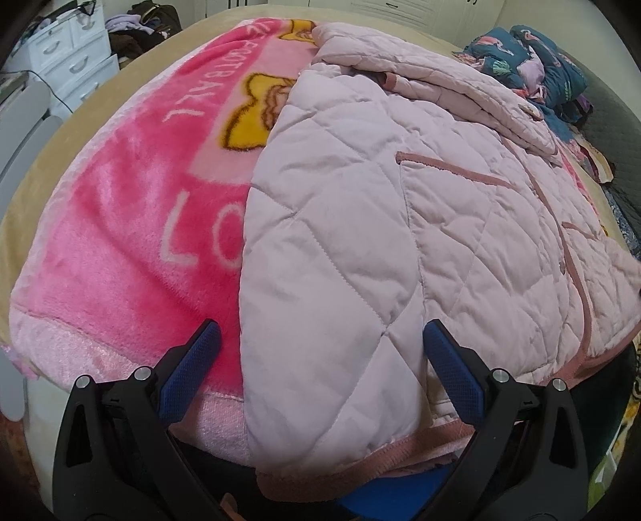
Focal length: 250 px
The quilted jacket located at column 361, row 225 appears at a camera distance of 12.4 cm.
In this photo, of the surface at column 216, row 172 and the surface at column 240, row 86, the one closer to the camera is the surface at column 216, row 172.
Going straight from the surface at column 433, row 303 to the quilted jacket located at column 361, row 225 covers 5.5 cm.
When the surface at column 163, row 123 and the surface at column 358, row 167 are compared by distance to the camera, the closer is the surface at column 358, row 167.
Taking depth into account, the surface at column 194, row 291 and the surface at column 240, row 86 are 25.0 cm apart.
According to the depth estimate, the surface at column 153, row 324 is 10.3 cm from the camera.
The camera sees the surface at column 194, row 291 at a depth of 11.7 cm.
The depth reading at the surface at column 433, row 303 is 11.6 cm.
